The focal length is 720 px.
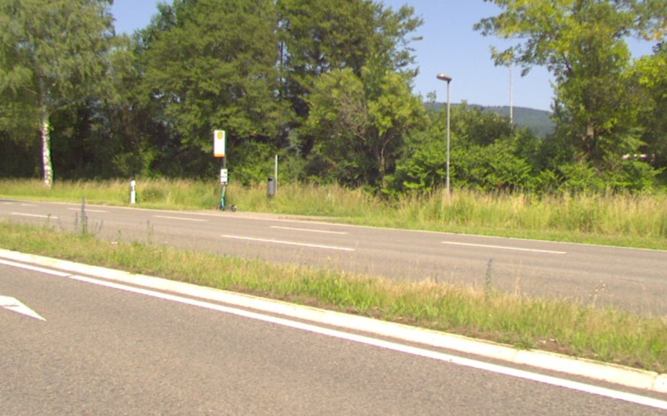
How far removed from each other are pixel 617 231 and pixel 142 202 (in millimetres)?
22767

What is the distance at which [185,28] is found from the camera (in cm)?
5056

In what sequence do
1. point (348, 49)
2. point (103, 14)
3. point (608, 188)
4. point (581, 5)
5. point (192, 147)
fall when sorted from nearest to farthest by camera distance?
1. point (608, 188)
2. point (581, 5)
3. point (348, 49)
4. point (103, 14)
5. point (192, 147)

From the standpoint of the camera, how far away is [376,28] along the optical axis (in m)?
39.7

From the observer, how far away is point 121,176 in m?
53.5

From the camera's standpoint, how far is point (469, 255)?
14.6 metres

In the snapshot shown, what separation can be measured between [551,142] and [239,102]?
65.1 ft

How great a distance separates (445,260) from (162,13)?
1675 inches

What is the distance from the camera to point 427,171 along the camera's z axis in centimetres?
3452

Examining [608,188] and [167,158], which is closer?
[608,188]

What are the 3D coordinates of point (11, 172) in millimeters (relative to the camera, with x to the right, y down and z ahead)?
(-28285, -3182, 64226)

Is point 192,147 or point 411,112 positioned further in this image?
point 192,147

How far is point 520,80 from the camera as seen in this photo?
33.7 m

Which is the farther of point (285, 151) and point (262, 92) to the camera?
point (285, 151)

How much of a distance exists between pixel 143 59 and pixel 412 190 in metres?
26.4

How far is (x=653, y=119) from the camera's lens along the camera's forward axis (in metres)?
28.7

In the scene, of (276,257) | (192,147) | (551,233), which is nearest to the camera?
(276,257)

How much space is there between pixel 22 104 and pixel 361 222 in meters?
28.4

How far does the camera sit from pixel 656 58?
99.0ft

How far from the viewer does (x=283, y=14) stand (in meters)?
47.0

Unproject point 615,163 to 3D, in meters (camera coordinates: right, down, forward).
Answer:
(12.23, -1.88, 30.44)

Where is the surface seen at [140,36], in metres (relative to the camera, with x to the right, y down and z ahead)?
(-13.86, -11.99, 51.17)

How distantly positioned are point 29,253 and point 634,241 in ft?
47.1
